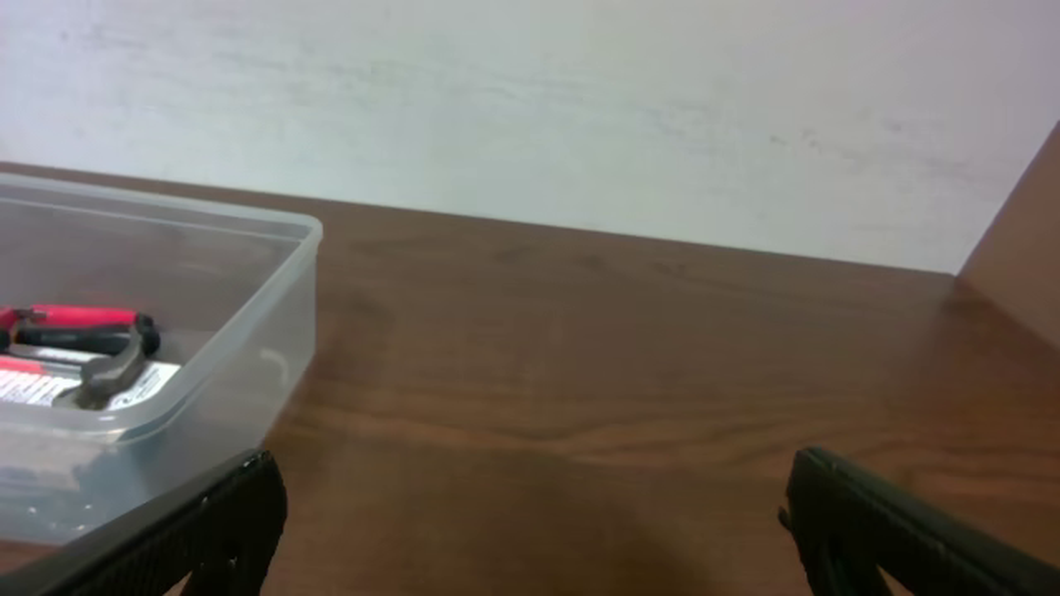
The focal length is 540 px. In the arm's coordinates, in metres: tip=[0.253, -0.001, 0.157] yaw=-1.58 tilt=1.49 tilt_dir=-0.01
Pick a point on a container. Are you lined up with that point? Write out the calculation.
Container: pixel (204, 264)
Spot straight below the gripper: below the picture
Gap right in the picture ≈ -0.207 m
Gap up in the picture ≈ 0.252 m
Picture right, in the arm's axes = (cos(yaw), sin(yaw)) = (cos(-1.58), sin(-1.58)) = (-0.009, -1.000)
Picture up, in the arm's axes = (-sin(yaw), cos(yaw)) = (1.000, -0.009)
Move = gap right × picture right + gap up × picture up = -0.207 × (-0.009, -1.000) + 0.252 × (1.000, -0.009) = (0.254, 0.205) m
New position = tip + move = (0.253, -0.001) + (0.254, 0.205) = (0.507, 0.204) m
Length of the move = √(0.254² + 0.205²) = 0.326 m
Lined up (within 0.02 m)? 0.326 ≥ 0.02, so no
